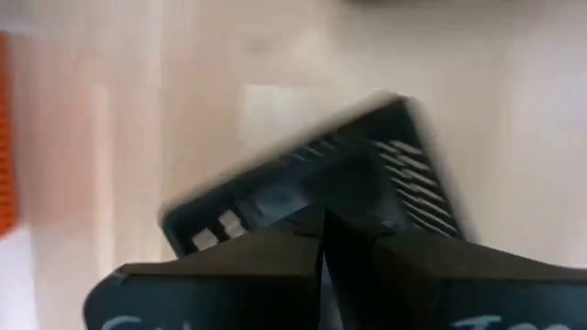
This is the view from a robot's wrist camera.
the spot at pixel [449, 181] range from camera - 19.5 centimetres.
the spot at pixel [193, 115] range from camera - 21.8 centimetres.
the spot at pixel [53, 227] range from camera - 24.2 centimetres.
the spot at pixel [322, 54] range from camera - 20.4 centimetres.
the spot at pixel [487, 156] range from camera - 19.2 centimetres.
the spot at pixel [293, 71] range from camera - 20.6 centimetres.
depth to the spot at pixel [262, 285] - 3.4 centimetres.
